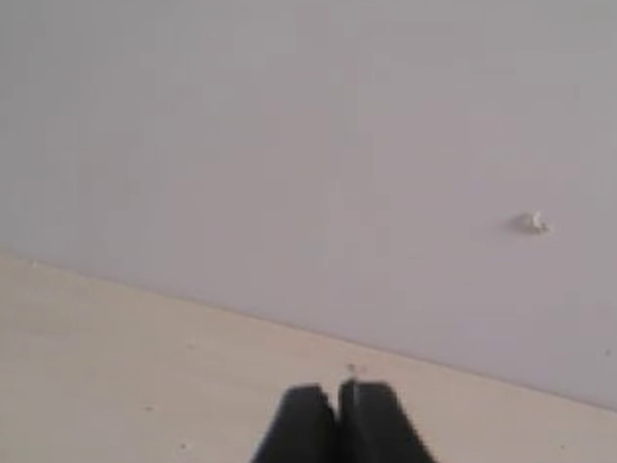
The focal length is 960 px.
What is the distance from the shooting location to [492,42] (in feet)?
1.98

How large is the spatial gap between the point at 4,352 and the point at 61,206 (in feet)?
0.43

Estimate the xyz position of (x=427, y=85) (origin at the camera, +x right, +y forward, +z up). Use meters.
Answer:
(0.077, 0.622, 0.095)

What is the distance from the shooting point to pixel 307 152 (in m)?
0.66

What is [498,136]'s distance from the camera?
0.63 m

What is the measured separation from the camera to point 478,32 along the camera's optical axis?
602 mm

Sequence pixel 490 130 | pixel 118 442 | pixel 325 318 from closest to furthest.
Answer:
pixel 118 442 → pixel 490 130 → pixel 325 318

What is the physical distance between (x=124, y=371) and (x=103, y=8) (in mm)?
236

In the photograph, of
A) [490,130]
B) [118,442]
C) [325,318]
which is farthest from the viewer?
[325,318]

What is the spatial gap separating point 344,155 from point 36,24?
0.730 ft

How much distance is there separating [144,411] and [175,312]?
0.14m

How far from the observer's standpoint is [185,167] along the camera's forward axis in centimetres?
67.7

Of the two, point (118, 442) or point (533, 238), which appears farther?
point (533, 238)

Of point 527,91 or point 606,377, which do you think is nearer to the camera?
point 527,91

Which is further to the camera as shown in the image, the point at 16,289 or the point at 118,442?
the point at 16,289

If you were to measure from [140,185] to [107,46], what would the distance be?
103 mm

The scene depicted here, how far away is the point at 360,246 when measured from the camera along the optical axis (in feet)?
2.26

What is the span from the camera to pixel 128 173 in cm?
68.6

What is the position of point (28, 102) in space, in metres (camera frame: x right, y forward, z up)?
(-0.193, 0.671, 0.089)

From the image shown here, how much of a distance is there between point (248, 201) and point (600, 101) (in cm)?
24.7

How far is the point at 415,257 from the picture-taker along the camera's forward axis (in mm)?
686

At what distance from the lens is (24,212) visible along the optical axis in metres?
0.71

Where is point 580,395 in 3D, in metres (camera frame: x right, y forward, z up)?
(0.202, 0.721, -0.122)
